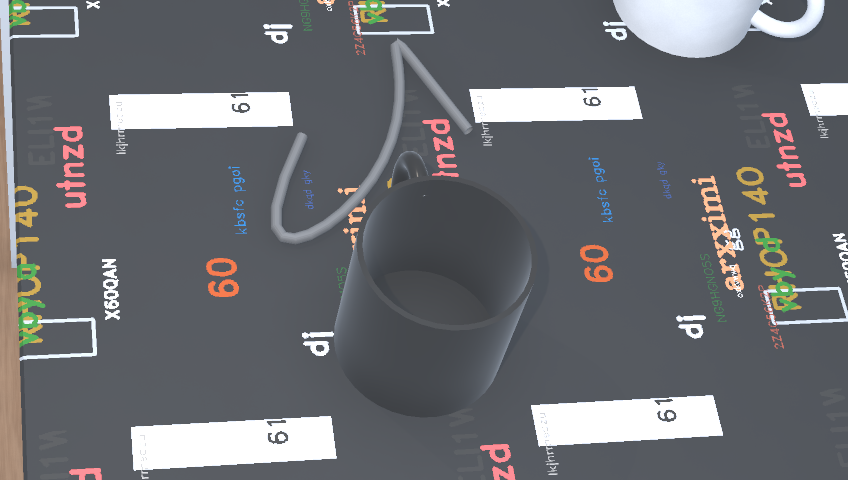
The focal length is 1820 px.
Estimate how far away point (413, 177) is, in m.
0.945
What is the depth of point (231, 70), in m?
1.063
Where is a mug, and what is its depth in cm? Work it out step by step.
Pixel: (435, 277)
Endpoints: (383, 407), (475, 182)
Apparent size = sqrt((475 - 383)**2 + (407 - 182)**2) = 243 px
Real size ~ 12.9 cm
Depth = focal length * real size / apparent size = 1820 * 12.9 / 243 = 96.6 cm
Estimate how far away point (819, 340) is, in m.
1.028
